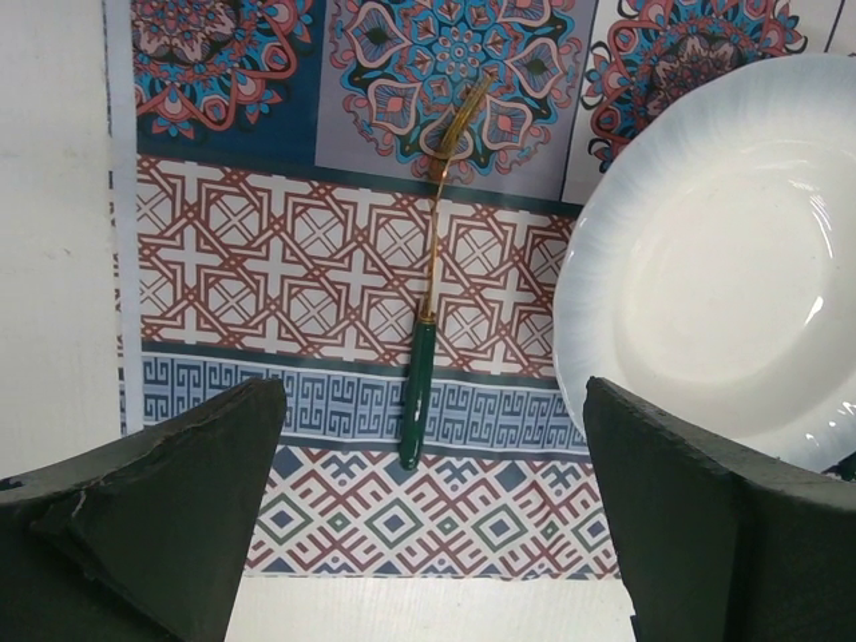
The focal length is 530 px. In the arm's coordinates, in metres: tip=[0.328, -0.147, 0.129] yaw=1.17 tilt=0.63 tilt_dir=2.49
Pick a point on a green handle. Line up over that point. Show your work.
Green handle: pixel (417, 395)
Going straight down, the gripper lands at: (392, 302)
Error right in the picture ≈ 0.013 m
Error up in the picture ≈ -0.048 m
Picture right, in the arm's axes = (cos(yaw), sin(yaw)) = (cos(1.17), sin(1.17)) = (0.390, 0.921)
Picture up, in the arm's axes = (-sin(yaw), cos(yaw)) = (-0.921, 0.390)
Move = error right * picture right + error up * picture up = 0.013 * (0.390, 0.921) + (-0.048) * (-0.921, 0.390) = (0.049, -0.007) m
Target = tip + move = (0.328, -0.147) + (0.049, -0.007) = (0.377, -0.154) m
Length of the move = sqrt(0.049^2 + (-0.007)^2) = 0.049 m
Lined up already (within 0.02 m)? 0.049 >= 0.02, so no
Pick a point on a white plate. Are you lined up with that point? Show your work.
White plate: pixel (705, 290)
Going straight down, the gripper lands at: (392, 302)
Error right in the picture ≈ 0.159 m
Error up in the picture ≈ 0.003 m
Picture right, in the arm's axes = (cos(yaw), sin(yaw)) = (cos(1.17), sin(1.17)) = (0.390, 0.921)
Picture up, in the arm's axes = (-sin(yaw), cos(yaw)) = (-0.921, 0.390)
Move = error right * picture right + error up * picture up = 0.159 * (0.390, 0.921) + 0.003 * (-0.921, 0.390) = (0.059, 0.148) m
Target = tip + move = (0.328, -0.147) + (0.059, 0.148) = (0.387, 0.001) m
Length of the move = sqrt(0.059^2 + 0.148^2) = 0.159 m
Lined up (within 0.02 m)? 0.159 >= 0.02, so no
